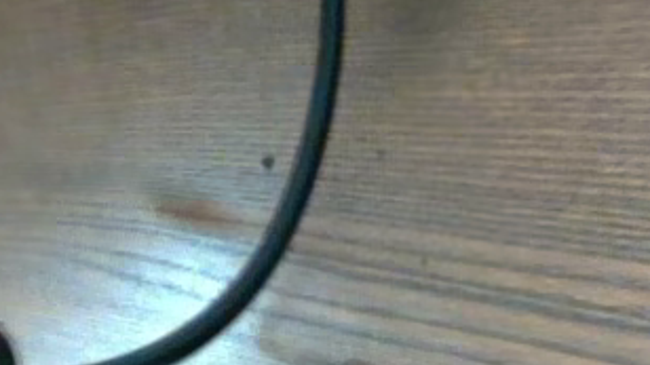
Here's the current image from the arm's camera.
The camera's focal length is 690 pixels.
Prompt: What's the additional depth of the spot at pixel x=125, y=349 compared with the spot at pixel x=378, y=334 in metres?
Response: 0.077 meters.

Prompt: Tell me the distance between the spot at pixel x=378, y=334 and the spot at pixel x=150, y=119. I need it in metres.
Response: 0.098 meters.

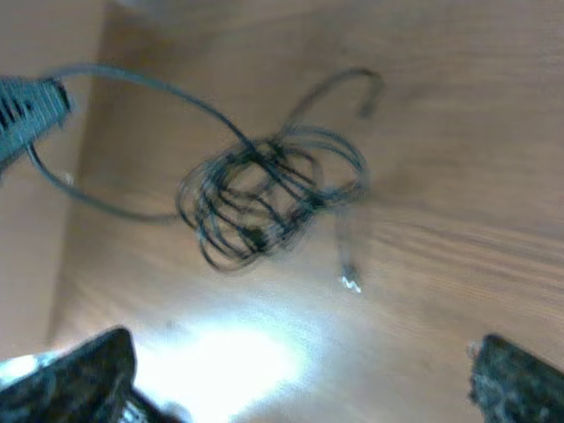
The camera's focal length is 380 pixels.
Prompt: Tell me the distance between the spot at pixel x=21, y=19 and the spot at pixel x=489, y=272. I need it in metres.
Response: 0.930 meters.

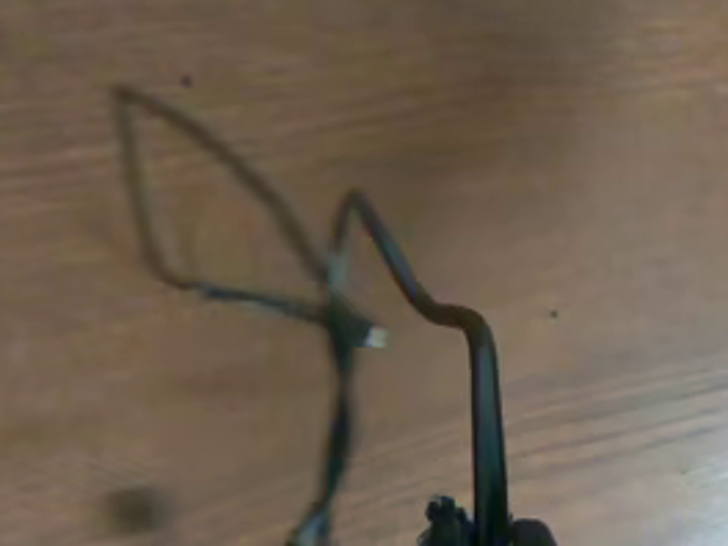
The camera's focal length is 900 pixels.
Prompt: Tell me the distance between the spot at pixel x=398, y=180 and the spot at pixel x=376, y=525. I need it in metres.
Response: 0.154 meters.

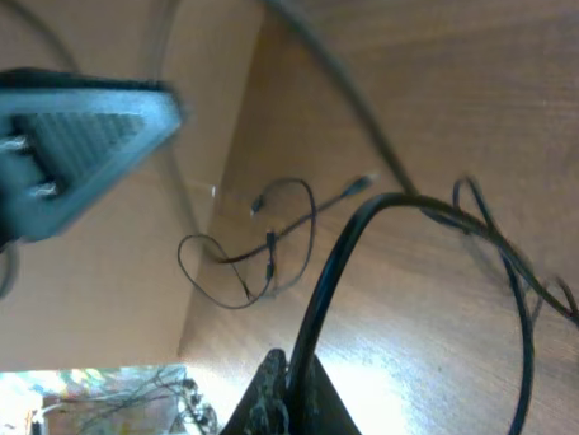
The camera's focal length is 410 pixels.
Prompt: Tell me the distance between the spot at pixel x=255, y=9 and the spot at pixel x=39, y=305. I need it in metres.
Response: 0.716 meters.

